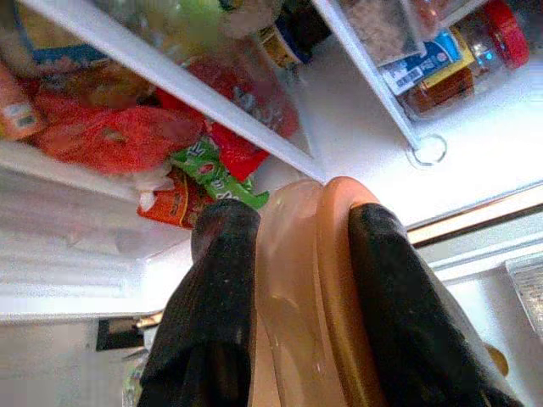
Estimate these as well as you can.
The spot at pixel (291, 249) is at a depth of 0.084 meters.
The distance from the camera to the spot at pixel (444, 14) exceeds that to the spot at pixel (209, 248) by 0.236 meters.
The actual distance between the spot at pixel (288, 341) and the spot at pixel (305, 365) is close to 0.006 meters.
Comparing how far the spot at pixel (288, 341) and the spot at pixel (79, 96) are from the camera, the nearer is the spot at pixel (288, 341).
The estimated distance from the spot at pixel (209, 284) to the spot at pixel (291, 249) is 0.026 meters.
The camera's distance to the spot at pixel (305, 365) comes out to 0.071 meters.
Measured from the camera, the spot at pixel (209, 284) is 0.064 meters away.
